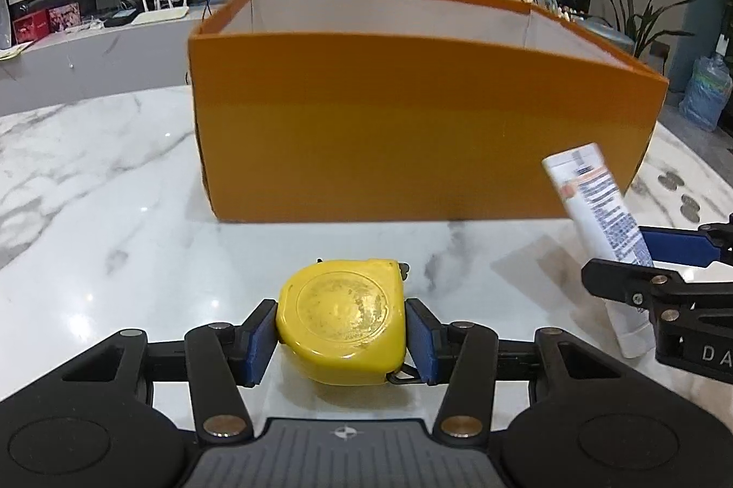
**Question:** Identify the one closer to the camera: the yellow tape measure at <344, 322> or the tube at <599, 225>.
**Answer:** The yellow tape measure.

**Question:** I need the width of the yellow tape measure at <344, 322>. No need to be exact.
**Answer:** ~4 centimetres.

